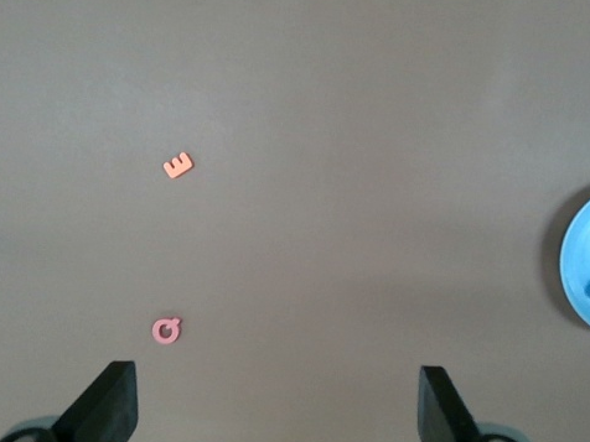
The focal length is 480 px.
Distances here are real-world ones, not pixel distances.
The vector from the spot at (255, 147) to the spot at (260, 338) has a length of 24.1 centimeters.
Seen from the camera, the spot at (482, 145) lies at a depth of 58.1 centimeters.
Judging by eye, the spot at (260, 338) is 61.7 centimeters from the camera.
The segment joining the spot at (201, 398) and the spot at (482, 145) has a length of 47.9 centimeters.
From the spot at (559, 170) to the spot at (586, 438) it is 35.3 centimeters.
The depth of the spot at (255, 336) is 61.7 centimeters.
